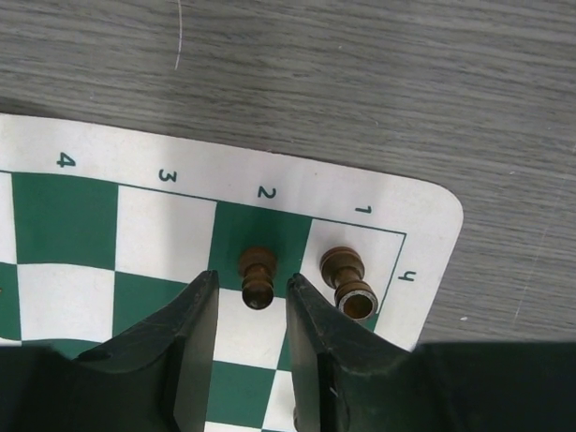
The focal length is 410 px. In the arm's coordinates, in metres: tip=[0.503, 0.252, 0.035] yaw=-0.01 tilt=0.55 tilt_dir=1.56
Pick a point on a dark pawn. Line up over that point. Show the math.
Dark pawn: pixel (257, 272)
Where the gripper would land: (249, 278)
Error right in the image ≈ 0.003 m
Error up in the image ≈ 0.003 m
Image right, in the arm's axes = (cos(yaw), sin(yaw)) = (cos(-0.01), sin(-0.01)) = (1.000, -0.010)
Image up, in the arm's axes = (-sin(yaw), cos(yaw)) = (0.010, 1.000)
Move = error right × image right + error up × image up = 0.003 × (1.000, -0.010) + 0.003 × (0.010, 1.000) = (0.003, 0.003) m
Goal = tip + move = (0.503, 0.252) + (0.003, 0.003) = (0.506, 0.255) m
Length of the move = √(0.003² + 0.003²) = 0.004 m
Lined up before moving (within 0.02 m)? 0.004 < 0.02, so yes
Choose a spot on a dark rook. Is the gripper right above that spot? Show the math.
Dark rook: pixel (347, 277)
Where the gripper would land: (249, 278)
Error right in the image ≈ 0.035 m
Error up in the image ≈ 0.002 m
Image right, in the arm's axes = (cos(yaw), sin(yaw)) = (cos(-0.01), sin(-0.01)) = (1.000, -0.010)
Image up, in the arm's axes = (-sin(yaw), cos(yaw)) = (0.010, 1.000)
Move = error right × image right + error up × image up = 0.035 × (1.000, -0.010) + 0.002 × (0.010, 1.000) = (0.035, 0.002) m
Goal = tip + move = (0.503, 0.252) + (0.035, 0.002) = (0.538, 0.254) m
Length of the move = √(0.035² + 0.002²) = 0.035 m
Lined up (within 0.02 m)? 0.035 ≥ 0.02, so no
